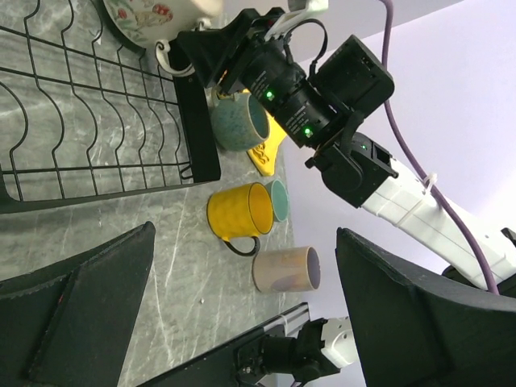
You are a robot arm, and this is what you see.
Query: Can I get the width of the pinkish-beige cup located at column 293, row 269 in cm? Digits only.
Result: 7.8
Query: Longest side of the pinkish-beige cup located at column 293, row 269 — how long in cm? Digits only.
Result: 13.7
Query: When you look at this picture and think about how far things are from the camera, which would you say is nearer, the yellow cup located at column 240, row 210 or the pinkish-beige cup located at column 293, row 269?
Result: yellow cup
Query: I'd like the distance from the camera to the small teal cup located at column 276, row 189. Use cm. Digits only.
Result: 69.1
